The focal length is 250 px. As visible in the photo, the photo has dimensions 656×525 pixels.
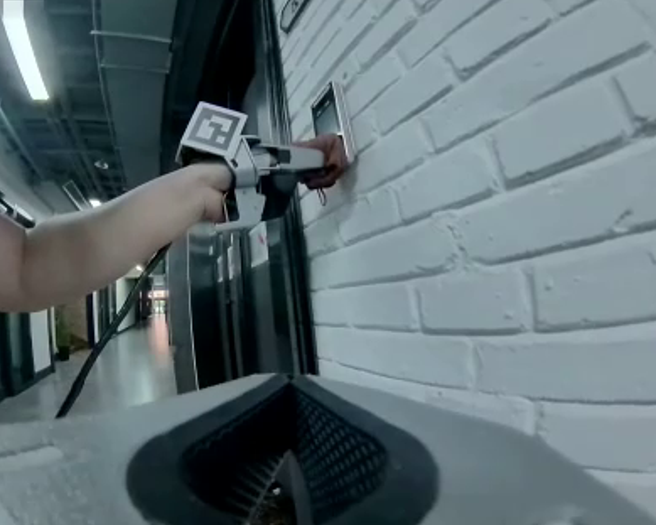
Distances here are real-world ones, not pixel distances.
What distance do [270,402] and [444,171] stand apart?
27.2 cm

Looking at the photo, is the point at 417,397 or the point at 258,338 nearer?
the point at 417,397

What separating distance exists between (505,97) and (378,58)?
20.6 cm

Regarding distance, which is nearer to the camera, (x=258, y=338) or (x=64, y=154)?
(x=258, y=338)

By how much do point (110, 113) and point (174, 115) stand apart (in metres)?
0.774

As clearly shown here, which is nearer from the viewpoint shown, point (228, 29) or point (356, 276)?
point (356, 276)

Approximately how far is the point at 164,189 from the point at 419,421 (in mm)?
304

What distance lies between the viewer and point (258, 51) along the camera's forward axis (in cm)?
59.4

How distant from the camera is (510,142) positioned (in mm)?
201

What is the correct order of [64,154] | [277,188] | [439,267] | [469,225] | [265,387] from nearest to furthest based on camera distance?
[265,387], [469,225], [439,267], [277,188], [64,154]

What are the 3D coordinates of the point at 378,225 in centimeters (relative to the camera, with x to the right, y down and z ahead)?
(6.9, -5.0, 34.4)

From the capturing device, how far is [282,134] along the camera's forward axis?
20.61 inches

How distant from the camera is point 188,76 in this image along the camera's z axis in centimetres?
193.4

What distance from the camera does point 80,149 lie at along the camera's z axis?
2.360 meters

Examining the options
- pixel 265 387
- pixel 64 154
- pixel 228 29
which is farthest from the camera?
pixel 64 154

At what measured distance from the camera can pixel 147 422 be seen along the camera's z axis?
0.065 m

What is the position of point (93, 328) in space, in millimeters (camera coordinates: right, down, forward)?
(-3964, 1225, 3260)

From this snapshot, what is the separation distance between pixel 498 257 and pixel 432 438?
20.7 centimetres

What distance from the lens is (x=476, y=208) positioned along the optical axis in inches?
9.31

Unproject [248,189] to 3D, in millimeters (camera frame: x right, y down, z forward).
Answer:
(-98, -91, 299)

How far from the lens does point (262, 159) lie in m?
0.301

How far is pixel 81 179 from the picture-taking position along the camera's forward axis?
9.848ft

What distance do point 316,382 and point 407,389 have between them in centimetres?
25.4
